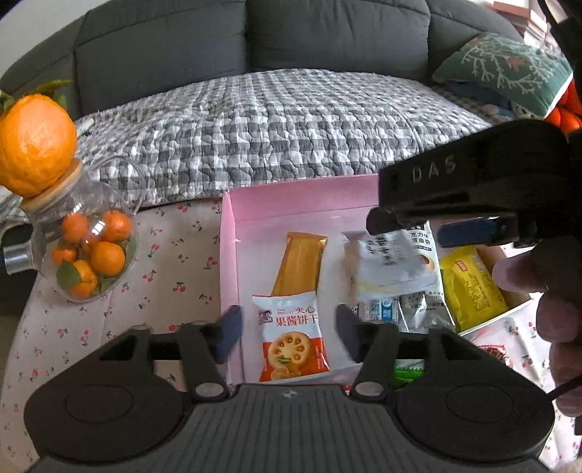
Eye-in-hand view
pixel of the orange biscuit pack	column 291, row 342
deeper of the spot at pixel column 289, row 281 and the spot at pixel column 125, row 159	the spot at pixel column 125, row 159
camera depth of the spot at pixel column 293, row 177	30.8 centimeters
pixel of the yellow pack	column 473, row 287
